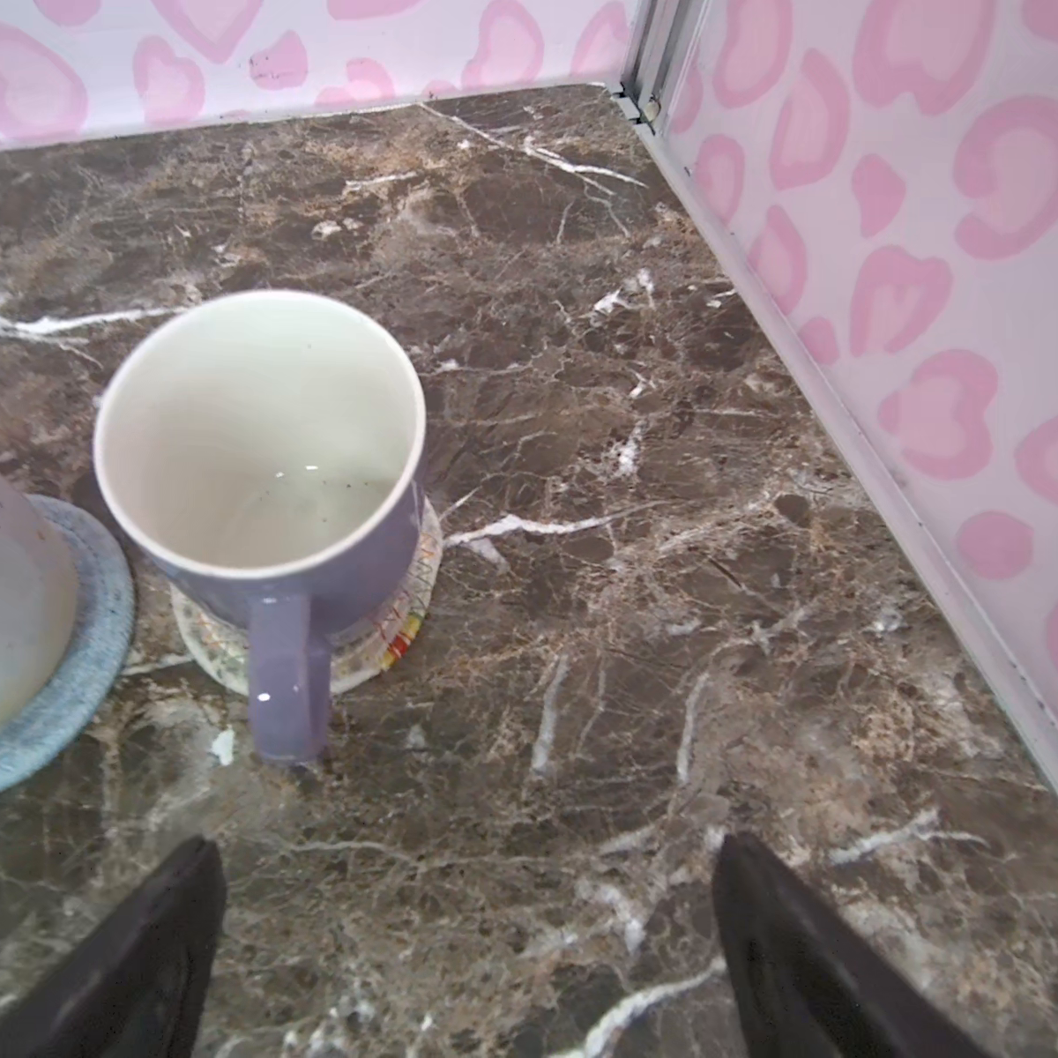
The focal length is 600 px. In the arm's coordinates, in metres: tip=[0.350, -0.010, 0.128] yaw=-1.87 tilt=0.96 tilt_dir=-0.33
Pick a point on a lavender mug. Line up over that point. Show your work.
Lavender mug: at (261, 409)
Spot straight below the gripper: (443, 868)
Offset right in the picture ≈ -0.067 m
Offset up in the picture ≈ 0.134 m
Picture right, in the arm's axes = (cos(yaw), sin(yaw)) = (cos(-1.87), sin(-1.87)) = (-0.295, -0.956)
Picture up, in the arm's axes = (-sin(yaw), cos(yaw)) = (0.956, -0.295)
Move = offset right × picture right + offset up × picture up = -0.067 × (-0.295, -0.956) + 0.134 × (0.956, -0.295) = (0.148, 0.025) m
New position = tip + move = (0.350, -0.010) + (0.148, 0.025) = (0.498, 0.015) m
Distance to move = √(0.148² + 0.025²) = 0.150 m
Lined up before the move (within 0.02 m)? 0.150 ≥ 0.02, so no
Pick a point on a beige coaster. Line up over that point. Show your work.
Beige coaster: at (373, 644)
Spot straight below the gripper: (443, 868)
Offset right in the picture ≈ -0.028 m
Offset up in the picture ≈ 0.069 m
Picture right, in the arm's axes = (cos(yaw), sin(yaw)) = (cos(-1.87), sin(-1.87)) = (-0.295, -0.956)
Picture up, in the arm's axes = (-sin(yaw), cos(yaw)) = (0.956, -0.295)
Move = offset right × picture right + offset up × picture up = -0.028 × (-0.295, -0.956) + 0.069 × (0.956, -0.295) = (0.074, 0.006) m
New position = tip + move = (0.350, -0.010) + (0.074, 0.006) = (0.424, -0.004) m
Distance to move = √(0.074² + 0.006²) = 0.074 m
Lined up before the move (within 0.02 m)? 0.074 ≥ 0.02, so no
